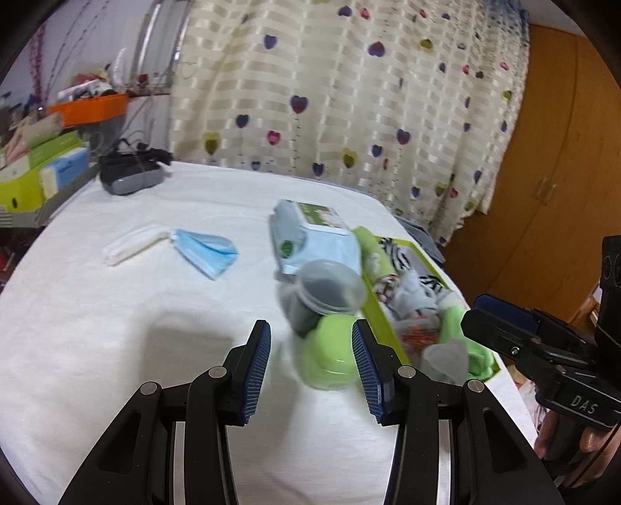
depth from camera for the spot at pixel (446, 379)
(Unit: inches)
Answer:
7 inches
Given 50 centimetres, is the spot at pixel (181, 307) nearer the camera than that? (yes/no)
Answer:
yes
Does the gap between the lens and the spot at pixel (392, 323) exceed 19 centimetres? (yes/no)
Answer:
yes
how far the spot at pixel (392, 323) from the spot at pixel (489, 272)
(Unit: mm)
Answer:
935 millimetres
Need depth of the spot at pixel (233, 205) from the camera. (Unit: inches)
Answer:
16 inches
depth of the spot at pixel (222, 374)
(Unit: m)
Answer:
0.07 metres
